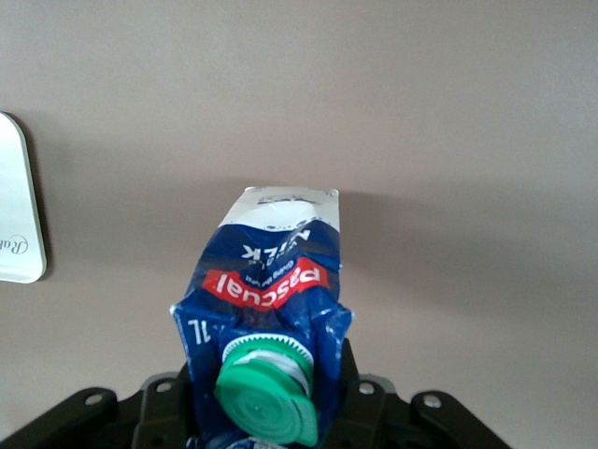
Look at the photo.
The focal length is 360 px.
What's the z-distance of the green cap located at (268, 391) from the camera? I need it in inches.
~4.3 inches
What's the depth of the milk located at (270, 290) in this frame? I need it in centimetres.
~14.3 centimetres
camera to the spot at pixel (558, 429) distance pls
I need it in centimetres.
~44.8 centimetres
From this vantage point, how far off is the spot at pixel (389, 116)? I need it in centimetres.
~36.4 centimetres
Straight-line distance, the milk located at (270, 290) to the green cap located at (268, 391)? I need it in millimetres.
~42 millimetres
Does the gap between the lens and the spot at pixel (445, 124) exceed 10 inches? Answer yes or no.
yes
